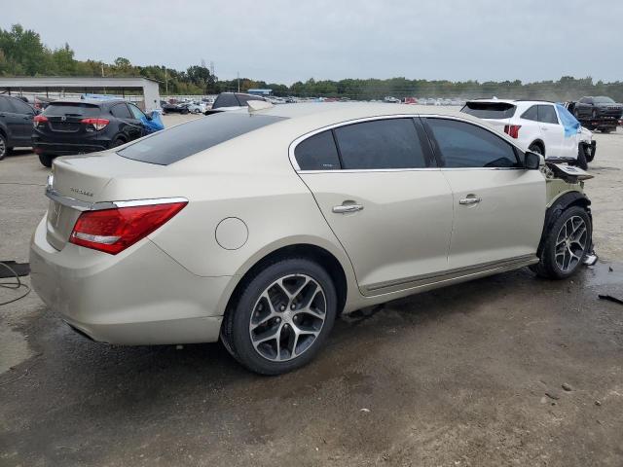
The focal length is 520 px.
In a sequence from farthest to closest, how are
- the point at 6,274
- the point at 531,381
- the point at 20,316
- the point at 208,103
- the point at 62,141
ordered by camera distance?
the point at 208,103 → the point at 62,141 → the point at 6,274 → the point at 20,316 → the point at 531,381

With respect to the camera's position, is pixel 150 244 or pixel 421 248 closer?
pixel 150 244

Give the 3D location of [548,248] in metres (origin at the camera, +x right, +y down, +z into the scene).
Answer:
(2.05, 0.13, 4.49)

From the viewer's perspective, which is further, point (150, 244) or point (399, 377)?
point (399, 377)

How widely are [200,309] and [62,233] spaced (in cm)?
83

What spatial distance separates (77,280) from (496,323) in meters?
2.87

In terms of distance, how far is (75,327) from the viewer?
8.55 ft

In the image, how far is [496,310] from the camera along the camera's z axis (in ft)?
13.4

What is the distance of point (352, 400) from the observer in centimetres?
283

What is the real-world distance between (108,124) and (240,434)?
9337mm

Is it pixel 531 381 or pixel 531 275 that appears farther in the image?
pixel 531 275

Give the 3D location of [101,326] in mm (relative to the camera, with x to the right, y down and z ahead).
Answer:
(-1009, 447, 2498)

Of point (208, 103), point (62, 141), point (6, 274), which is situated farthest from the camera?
point (208, 103)

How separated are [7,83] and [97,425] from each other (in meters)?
60.3

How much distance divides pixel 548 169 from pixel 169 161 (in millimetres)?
3321

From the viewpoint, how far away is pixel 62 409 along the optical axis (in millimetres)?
2725

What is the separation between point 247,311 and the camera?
109 inches

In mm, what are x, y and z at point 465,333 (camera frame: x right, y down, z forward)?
(1092, 706, 3678)

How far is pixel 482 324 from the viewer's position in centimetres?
383

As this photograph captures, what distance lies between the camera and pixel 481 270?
13.0 feet

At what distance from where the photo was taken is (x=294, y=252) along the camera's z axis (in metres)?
2.96

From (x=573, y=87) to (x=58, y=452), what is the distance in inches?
2234

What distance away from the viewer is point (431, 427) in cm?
261
